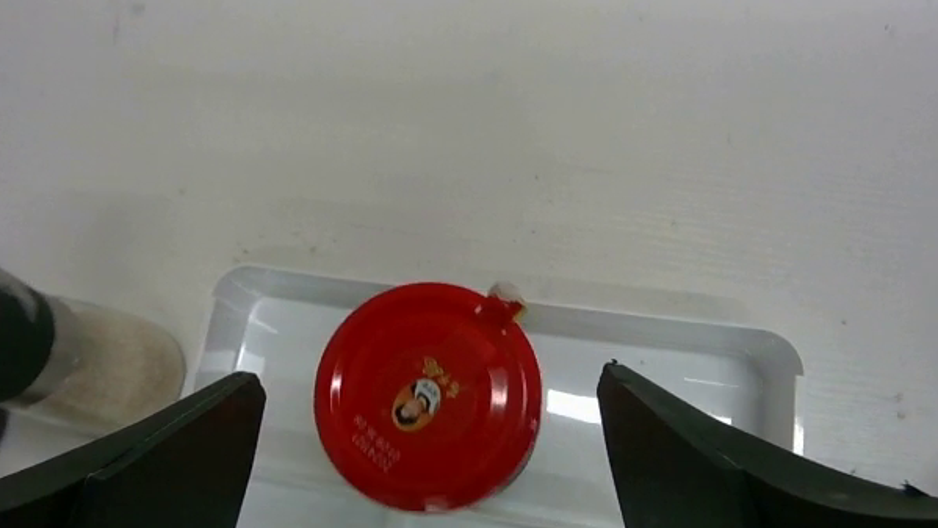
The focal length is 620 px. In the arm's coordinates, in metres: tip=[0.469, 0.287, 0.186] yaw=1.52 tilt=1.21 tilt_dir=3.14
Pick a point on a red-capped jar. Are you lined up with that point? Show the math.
Red-capped jar: pixel (426, 387)
Spot straight below the gripper: (442, 399)
Error right in the image ≈ -0.004 m
Error up in the image ≈ 0.004 m
Image right, in the arm's axes = (cos(yaw), sin(yaw)) = (cos(1.52), sin(1.52)) = (0.051, 0.999)
Image up, in the arm's axes = (-sin(yaw), cos(yaw)) = (-0.999, 0.051)
Move = error right · image right + error up · image up = -0.004 · (0.051, 0.999) + 0.004 · (-0.999, 0.051) = (-0.004, -0.004) m
Goal = tip + move = (0.469, 0.287) + (-0.004, -0.004) = (0.465, 0.283) m
Length of the move = √((-0.004)² + (-0.004)²) = 0.006 m
Lined up (within 0.02 m)? 0.006 < 0.02, so yes
